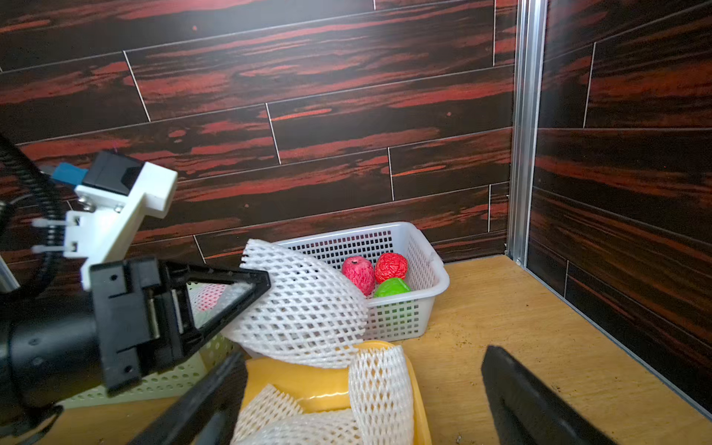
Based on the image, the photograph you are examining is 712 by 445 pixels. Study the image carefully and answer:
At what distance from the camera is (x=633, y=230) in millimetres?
344

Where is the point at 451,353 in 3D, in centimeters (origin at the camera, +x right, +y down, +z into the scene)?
(13.3, 18.1, 36.3)

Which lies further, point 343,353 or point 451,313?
point 451,313

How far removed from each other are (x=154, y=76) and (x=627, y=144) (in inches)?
30.48

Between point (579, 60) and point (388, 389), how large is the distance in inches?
20.82

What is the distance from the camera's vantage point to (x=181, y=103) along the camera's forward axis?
479 millimetres

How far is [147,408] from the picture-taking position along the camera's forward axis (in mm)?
358

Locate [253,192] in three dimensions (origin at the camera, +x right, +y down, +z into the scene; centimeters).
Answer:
(-23.1, -5.6, 53.5)

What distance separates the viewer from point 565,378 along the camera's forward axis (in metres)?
0.306

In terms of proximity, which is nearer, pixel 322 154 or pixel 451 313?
pixel 451 313

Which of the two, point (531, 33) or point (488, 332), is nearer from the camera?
point (488, 332)

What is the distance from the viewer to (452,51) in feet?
1.584

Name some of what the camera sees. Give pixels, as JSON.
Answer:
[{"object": "held foam net", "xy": [307, 307]}]

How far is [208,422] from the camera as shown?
0.080 m

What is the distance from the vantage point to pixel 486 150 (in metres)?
0.546

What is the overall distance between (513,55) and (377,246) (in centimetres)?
45.3

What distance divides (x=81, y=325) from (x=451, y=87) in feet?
1.922

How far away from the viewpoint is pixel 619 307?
378mm
